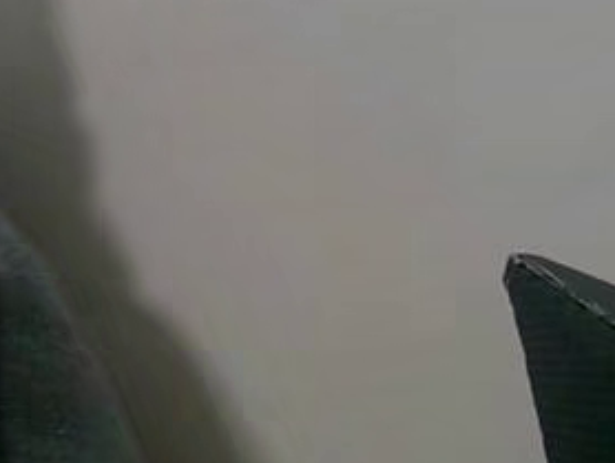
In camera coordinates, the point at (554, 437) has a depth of 10.8 centimetres.
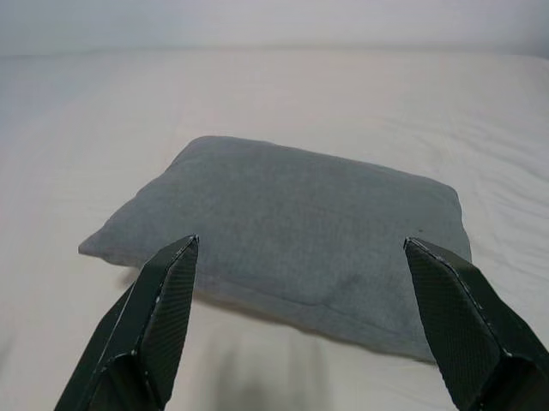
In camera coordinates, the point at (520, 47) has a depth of 91.0 centimetres.
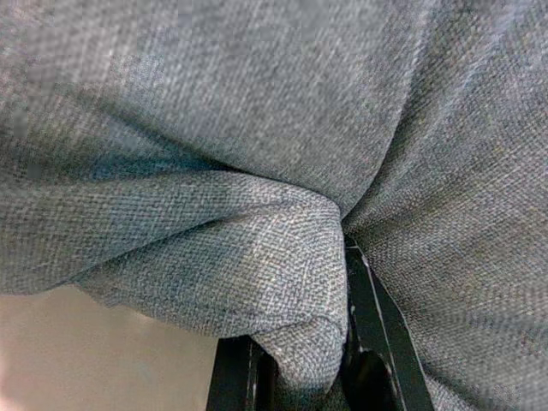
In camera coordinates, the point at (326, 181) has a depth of 6.9 centimetres.
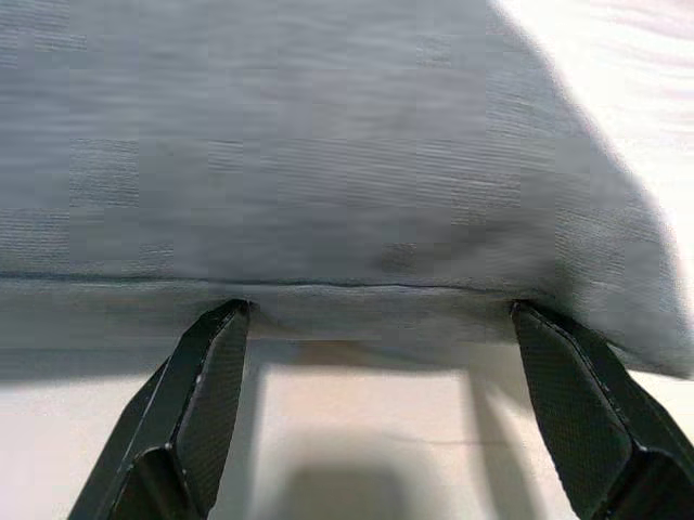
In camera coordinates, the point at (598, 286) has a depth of 9.2 centimetres.
